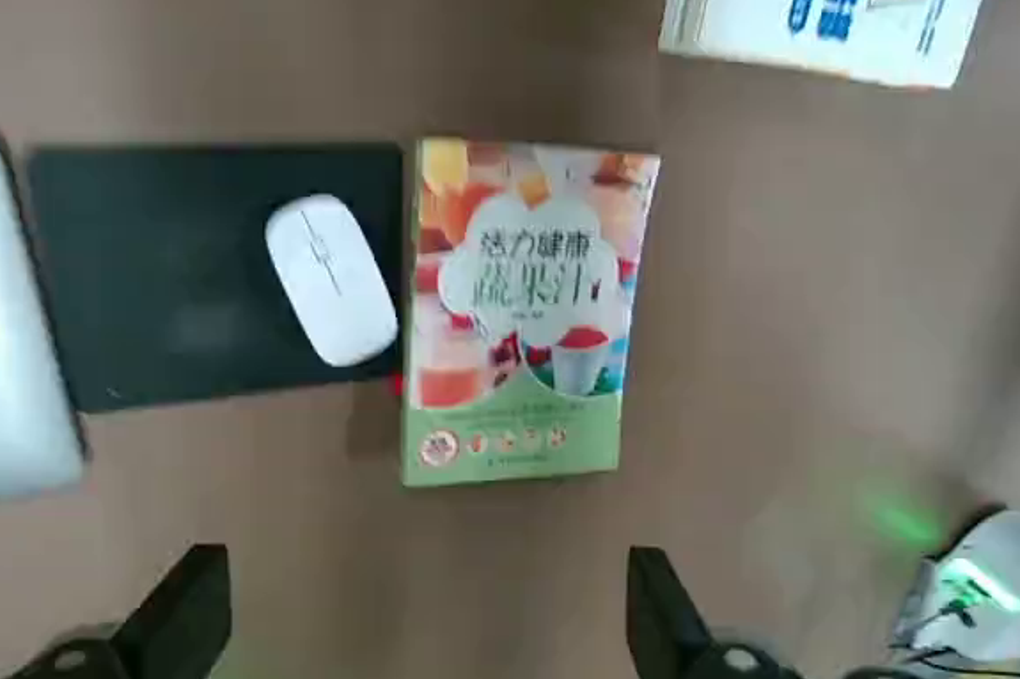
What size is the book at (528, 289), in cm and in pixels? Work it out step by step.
Real span: about 24.1 cm
Edges: (517, 477), (538, 146)
Span in the image = sqrt((538 - 517)^2 + (477 - 146)^2) = 332 px
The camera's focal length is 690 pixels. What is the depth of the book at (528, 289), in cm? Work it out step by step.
Depth = focal length * real span / span in the image = 690 * 24.1 / 332 = 50.1 cm
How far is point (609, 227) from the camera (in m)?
0.493
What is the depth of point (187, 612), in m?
0.120
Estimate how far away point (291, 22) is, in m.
0.381
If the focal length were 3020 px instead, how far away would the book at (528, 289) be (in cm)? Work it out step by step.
Depth = focal length * real span / span in the image = 3020 * 24.1 / 332 = 219.2 cm
